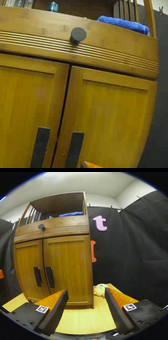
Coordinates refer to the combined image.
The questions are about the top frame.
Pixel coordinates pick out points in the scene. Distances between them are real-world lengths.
Say how far point (150, 91) is from point (88, 30).
approximately 27.0 cm

depth of point (148, 9)
approximately 56.0 cm

What's the distance between point (154, 81) and point (148, 9)?
approximately 31.4 cm

How far off is point (15, 17) from whoever took this picture?
approximately 40.1 cm

